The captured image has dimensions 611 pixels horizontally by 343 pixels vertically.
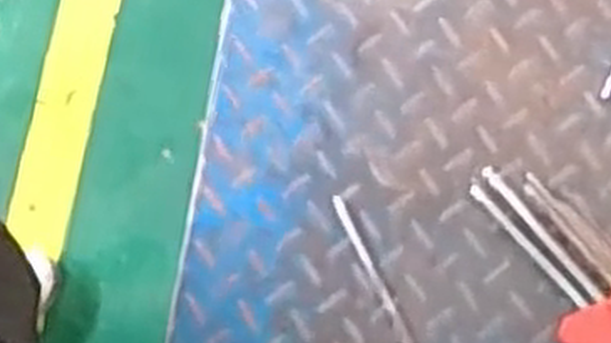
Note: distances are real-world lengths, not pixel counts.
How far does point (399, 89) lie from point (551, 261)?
0.563 ft

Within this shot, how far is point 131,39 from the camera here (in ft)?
5.444

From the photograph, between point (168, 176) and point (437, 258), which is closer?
point (437, 258)

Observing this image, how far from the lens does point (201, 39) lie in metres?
1.639

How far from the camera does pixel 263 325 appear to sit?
83.0 cm

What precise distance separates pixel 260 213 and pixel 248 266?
0.041 m

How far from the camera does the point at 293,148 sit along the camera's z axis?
875mm

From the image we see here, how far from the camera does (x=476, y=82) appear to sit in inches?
35.09

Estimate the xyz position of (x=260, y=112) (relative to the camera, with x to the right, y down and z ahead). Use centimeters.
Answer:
(-3.4, -4.4, 88.3)

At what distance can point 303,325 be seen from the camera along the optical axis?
2.737 feet

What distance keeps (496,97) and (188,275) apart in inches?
10.55

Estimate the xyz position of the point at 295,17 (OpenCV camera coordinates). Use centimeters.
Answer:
(-0.8, -11.9, 90.8)

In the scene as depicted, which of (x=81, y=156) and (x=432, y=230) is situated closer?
(x=432, y=230)

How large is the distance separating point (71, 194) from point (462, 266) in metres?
0.855

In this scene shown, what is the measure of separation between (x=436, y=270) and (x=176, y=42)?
87.6 cm

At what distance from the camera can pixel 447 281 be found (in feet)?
2.813

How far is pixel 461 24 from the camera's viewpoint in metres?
0.909

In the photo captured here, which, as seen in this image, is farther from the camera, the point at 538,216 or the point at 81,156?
the point at 81,156

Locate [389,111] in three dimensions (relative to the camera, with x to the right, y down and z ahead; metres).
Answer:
(0.063, -0.045, 0.886)

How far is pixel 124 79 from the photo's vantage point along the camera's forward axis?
1640mm

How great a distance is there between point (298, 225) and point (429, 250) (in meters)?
0.098
